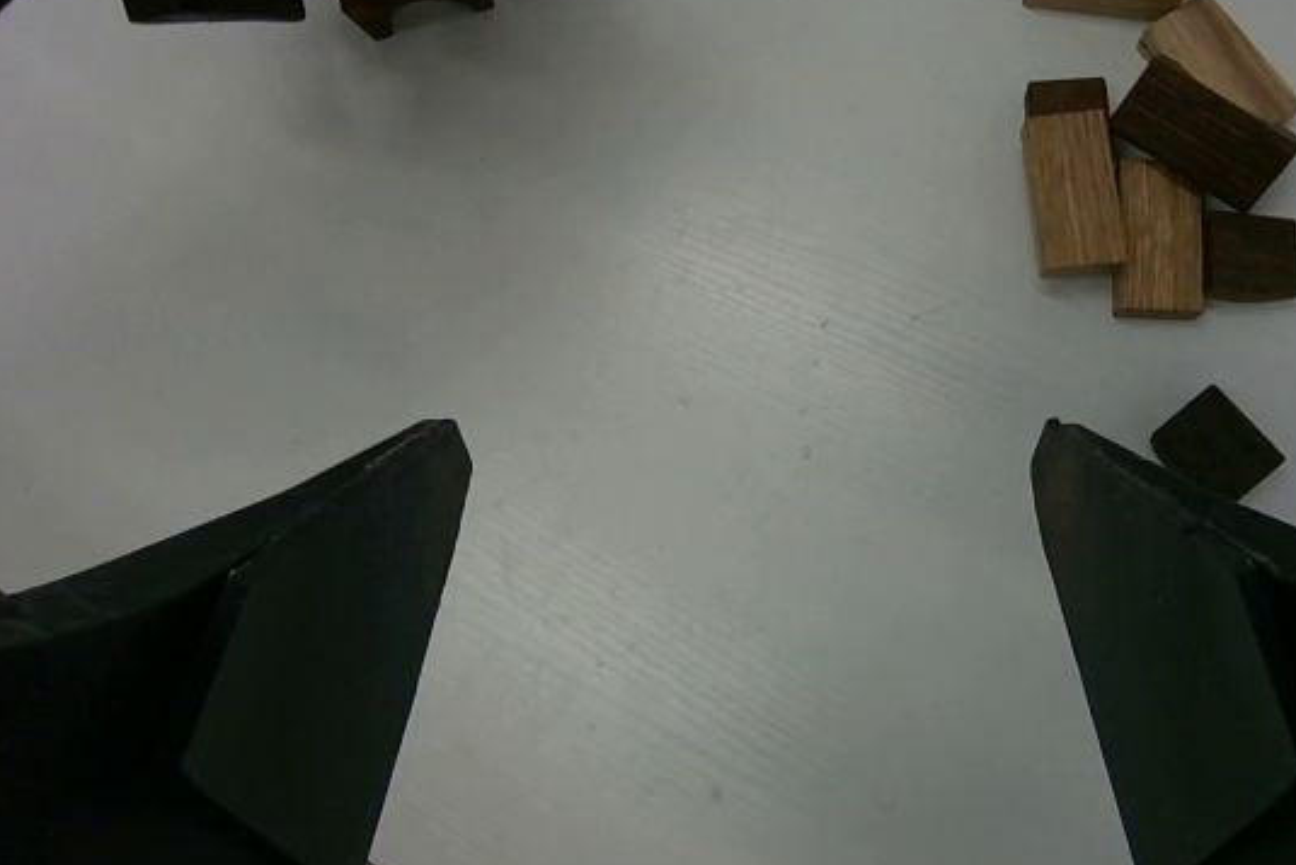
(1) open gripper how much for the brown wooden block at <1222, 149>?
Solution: 1.2 inches
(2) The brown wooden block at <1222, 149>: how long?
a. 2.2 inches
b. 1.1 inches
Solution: a
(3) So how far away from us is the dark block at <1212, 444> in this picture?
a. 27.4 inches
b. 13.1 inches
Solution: b
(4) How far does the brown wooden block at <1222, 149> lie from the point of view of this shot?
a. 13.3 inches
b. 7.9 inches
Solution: a
